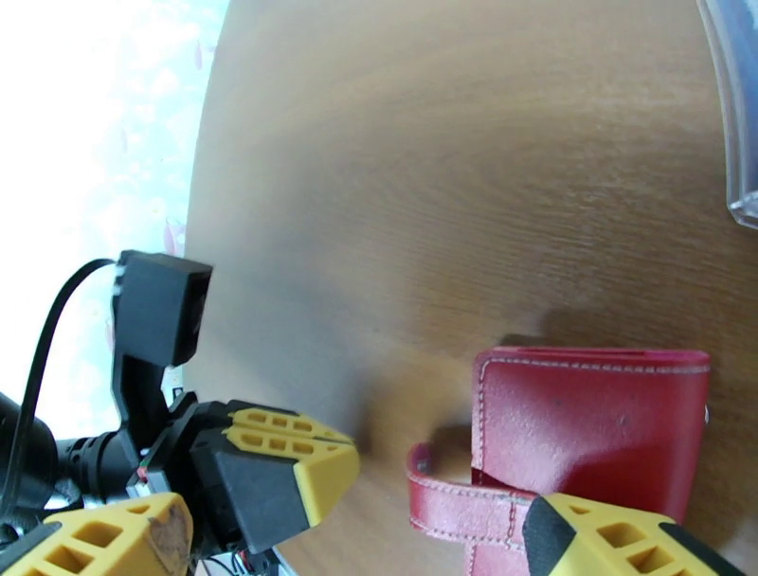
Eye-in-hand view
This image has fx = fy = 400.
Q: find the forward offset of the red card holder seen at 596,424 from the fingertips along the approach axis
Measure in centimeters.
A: 1.0 cm
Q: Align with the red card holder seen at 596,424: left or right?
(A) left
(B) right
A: B
